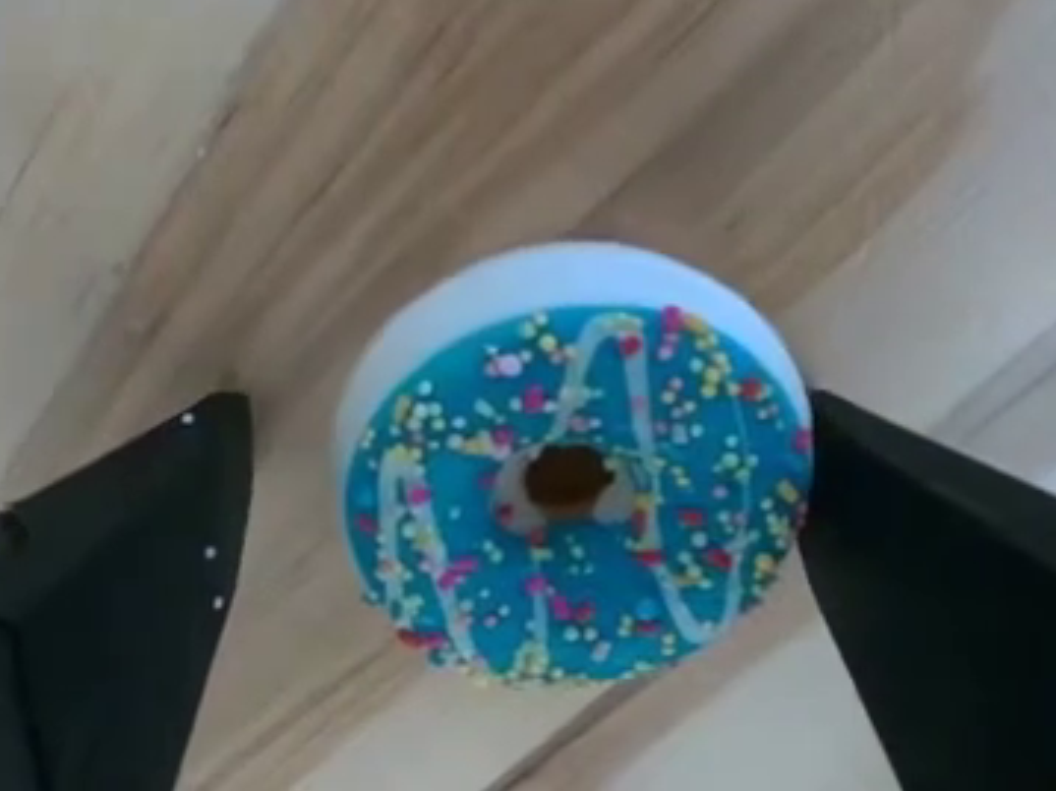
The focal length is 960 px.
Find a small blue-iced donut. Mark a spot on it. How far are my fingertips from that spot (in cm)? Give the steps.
Where the fingertips would meet: pixel (526, 442), depth ≈ 11.0 cm
Small blue-iced donut: pixel (570, 438), depth ≈ 8.9 cm
Forward = object depth − fingertip depth = 8.9 − 11.0 = -2.1 cm
Right of the fingertips ≈ 0.2 cm
Down from the fingertips ≈ -0.4 cm
Total distance = √(forward² + right² + down²) = √((-2.1)² + 0.2² + (-0.4)²) = 2.1 cm
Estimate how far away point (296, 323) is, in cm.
10.4
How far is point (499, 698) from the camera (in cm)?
12.8
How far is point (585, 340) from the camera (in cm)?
8.5
